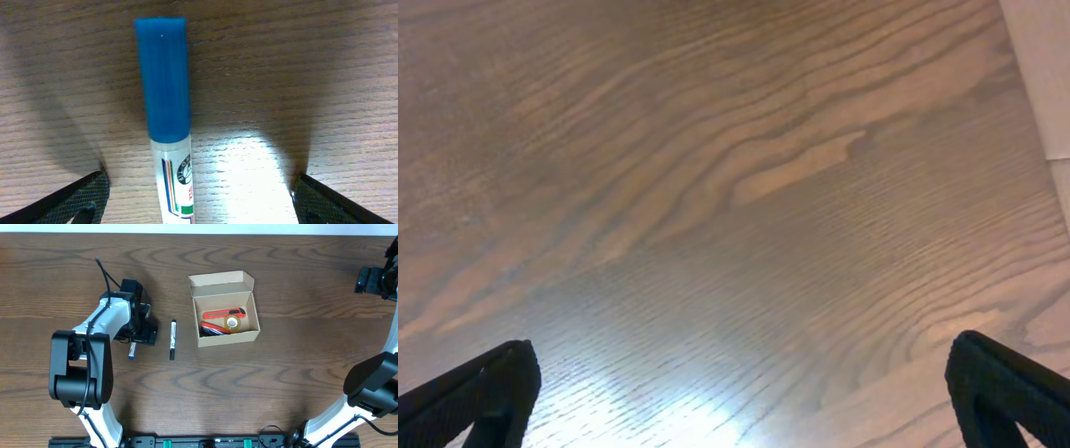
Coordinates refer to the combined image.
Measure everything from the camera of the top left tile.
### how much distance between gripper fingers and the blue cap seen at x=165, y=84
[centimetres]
5.5 centimetres

